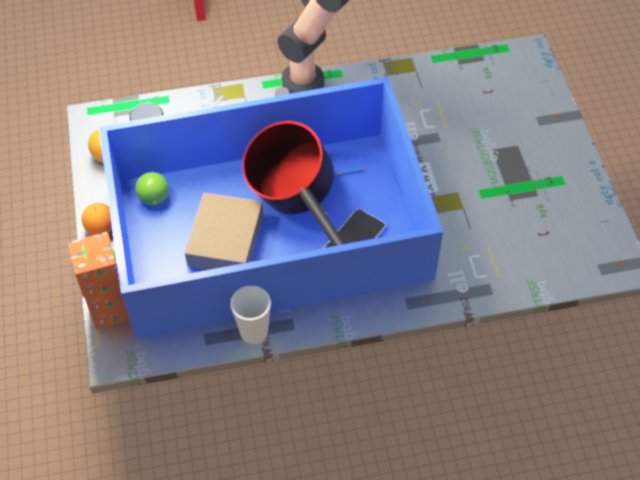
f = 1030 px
Relative to the camera, the cup at (251, 307) sits at a depth of 1.97 metres.
The box at (223, 232) appears at a camera distance of 2.06 metres.
The distance from the camera to the pot at (289, 170) is 2.17 metres.
Seen from the camera, the surface at (336, 91) lies at a depth of 2.12 metres.
In camera coordinates, the surface at (105, 460) has a depth of 2.49 metres.
The distance from the camera to the surface at (348, 146) comes out to 2.25 metres.
